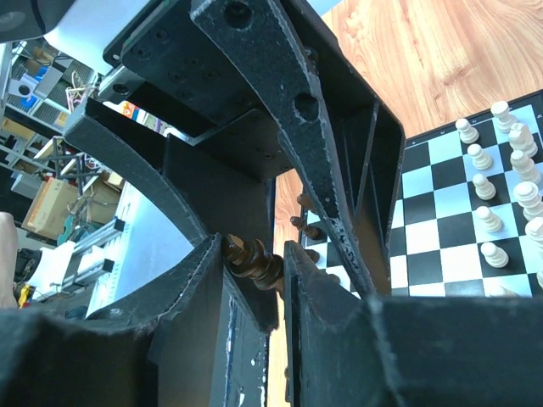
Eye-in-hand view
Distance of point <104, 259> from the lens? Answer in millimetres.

858

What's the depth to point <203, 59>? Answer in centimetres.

12.6

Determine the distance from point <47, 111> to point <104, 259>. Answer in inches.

159.7

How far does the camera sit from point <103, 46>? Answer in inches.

5.1

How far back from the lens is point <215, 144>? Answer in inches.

6.5

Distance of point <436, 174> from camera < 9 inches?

No

